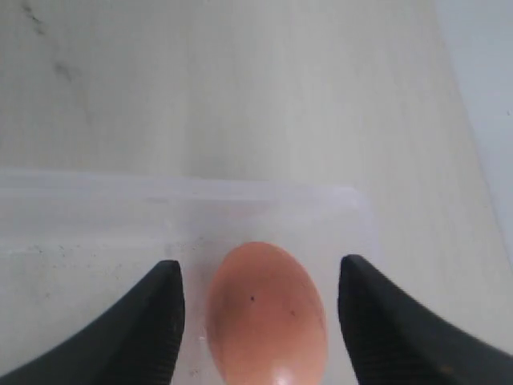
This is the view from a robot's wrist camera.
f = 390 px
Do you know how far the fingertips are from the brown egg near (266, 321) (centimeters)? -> 1.4 cm
